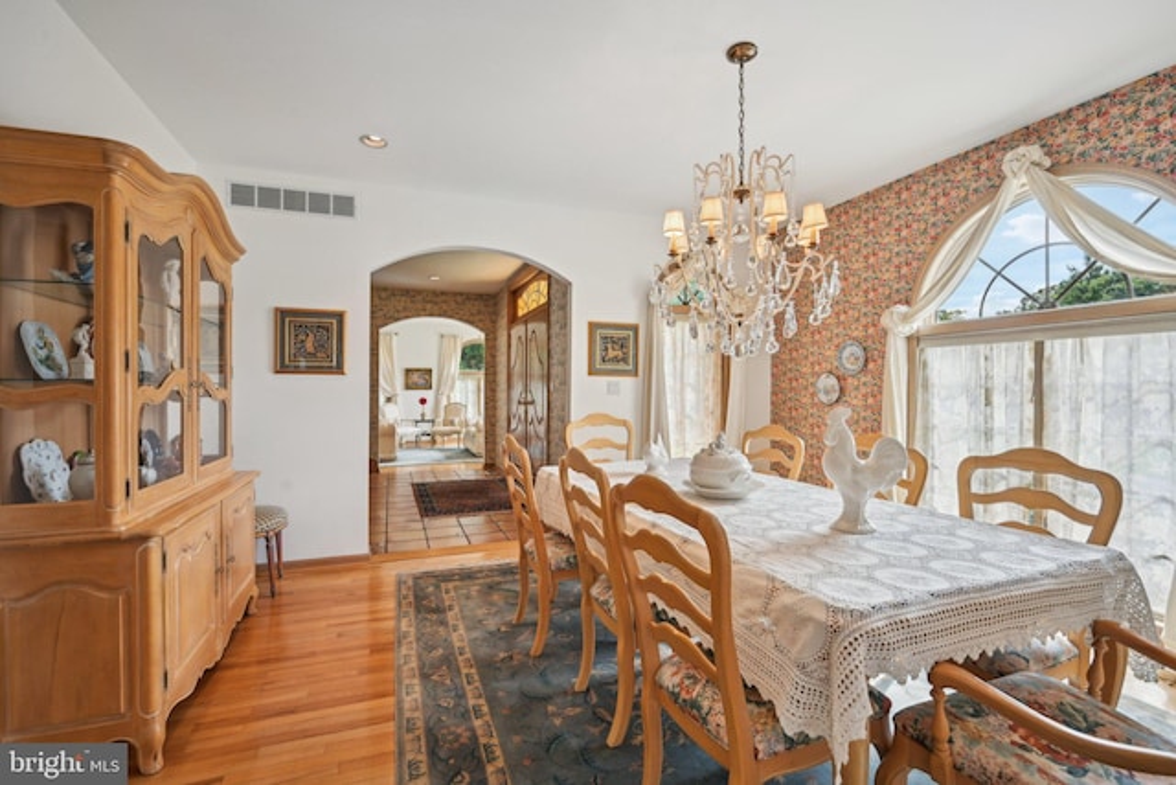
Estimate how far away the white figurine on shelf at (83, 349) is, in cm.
166.8
